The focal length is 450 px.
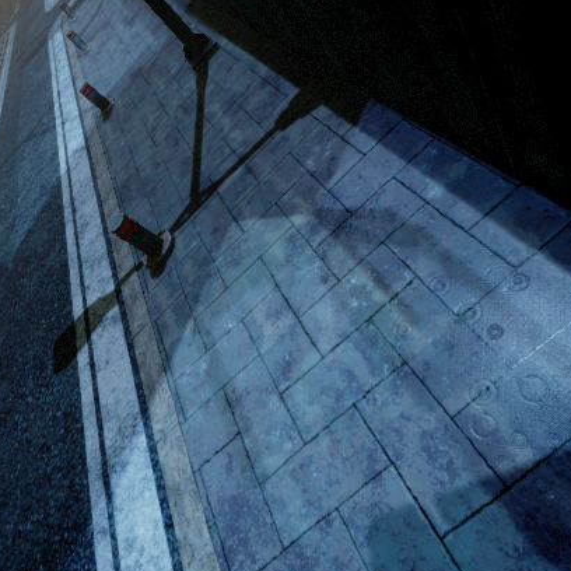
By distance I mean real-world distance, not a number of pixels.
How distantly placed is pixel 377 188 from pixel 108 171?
5.06m

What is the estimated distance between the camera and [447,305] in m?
2.75

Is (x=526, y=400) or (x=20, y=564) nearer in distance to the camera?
(x=526, y=400)

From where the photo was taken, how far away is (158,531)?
3.31m

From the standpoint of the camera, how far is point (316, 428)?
2.90 meters

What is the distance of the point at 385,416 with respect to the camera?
267 cm

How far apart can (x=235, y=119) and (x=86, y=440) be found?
387 centimetres

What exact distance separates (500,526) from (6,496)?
15.6 feet

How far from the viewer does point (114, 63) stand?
9776mm

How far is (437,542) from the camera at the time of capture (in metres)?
2.24

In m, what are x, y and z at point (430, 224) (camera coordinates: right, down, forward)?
(0.99, -0.42, 3.08)

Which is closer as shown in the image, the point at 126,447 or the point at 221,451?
the point at 221,451

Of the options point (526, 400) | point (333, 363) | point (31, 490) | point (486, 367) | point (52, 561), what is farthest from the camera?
point (31, 490)

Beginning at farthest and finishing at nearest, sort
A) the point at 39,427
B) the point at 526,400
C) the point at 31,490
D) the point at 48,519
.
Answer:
the point at 39,427, the point at 31,490, the point at 48,519, the point at 526,400

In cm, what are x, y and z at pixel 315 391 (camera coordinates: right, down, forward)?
(20, 71, 303)

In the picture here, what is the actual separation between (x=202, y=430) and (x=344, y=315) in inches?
56.1

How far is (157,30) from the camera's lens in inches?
354

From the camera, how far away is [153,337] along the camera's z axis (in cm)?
433

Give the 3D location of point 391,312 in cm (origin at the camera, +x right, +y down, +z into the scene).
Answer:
(69, 18, 296)

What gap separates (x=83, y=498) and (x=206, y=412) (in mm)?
1487

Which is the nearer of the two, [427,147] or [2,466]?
[427,147]

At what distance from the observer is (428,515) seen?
7.59 feet

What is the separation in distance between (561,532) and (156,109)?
7156 millimetres
